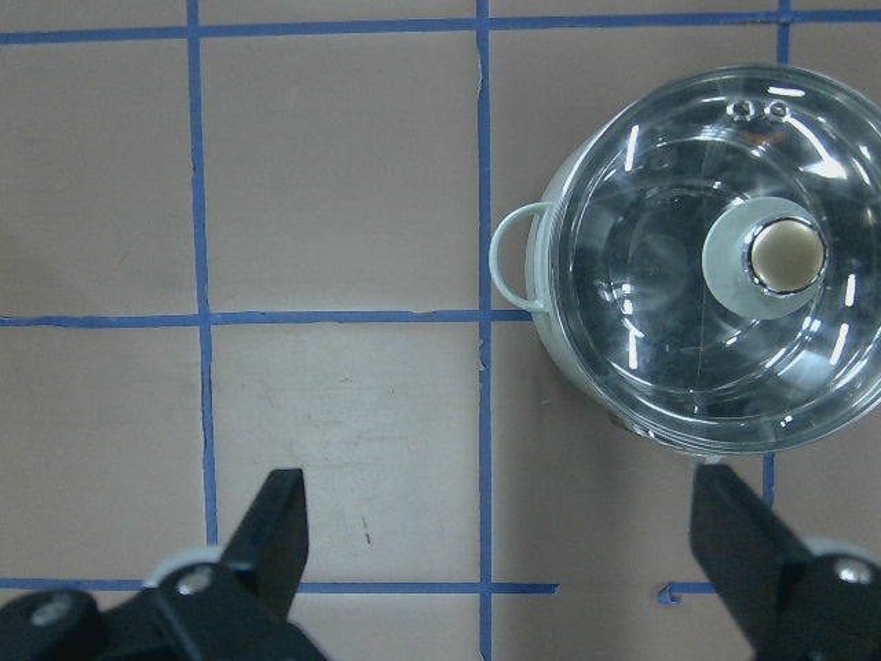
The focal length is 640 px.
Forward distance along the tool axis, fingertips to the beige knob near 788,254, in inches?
About 7.4 in
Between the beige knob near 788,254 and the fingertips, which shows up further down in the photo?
The fingertips
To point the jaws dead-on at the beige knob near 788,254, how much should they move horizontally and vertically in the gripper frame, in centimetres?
15.7 cm to the right / 4.0 cm up
